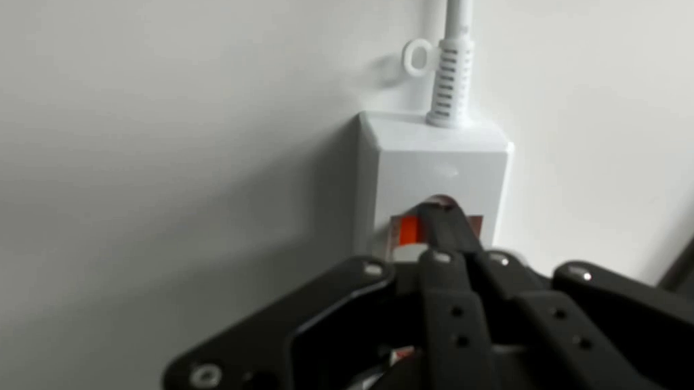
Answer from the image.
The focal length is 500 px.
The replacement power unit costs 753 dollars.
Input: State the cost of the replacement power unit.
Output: The replacement power unit costs 753 dollars.
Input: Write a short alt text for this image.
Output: Black gripper at a white box with a cable
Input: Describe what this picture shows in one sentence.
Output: A black robotic gripper reaches toward a white box with a red-orange part on its front and a white cable coming out of its top.
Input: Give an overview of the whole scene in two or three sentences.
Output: A white box with a ribbed cable fitting and a small loop at its top sits against a plain, pale surface. A black gripper with visible screws reaches in from the bottom, partly covering a red-orange part on the box. A soft shadow falls across the surface to the left of the box.
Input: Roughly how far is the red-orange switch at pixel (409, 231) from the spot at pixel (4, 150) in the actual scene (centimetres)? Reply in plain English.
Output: Estimated: 15 centimeters.
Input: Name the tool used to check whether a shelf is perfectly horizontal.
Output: A spirit level
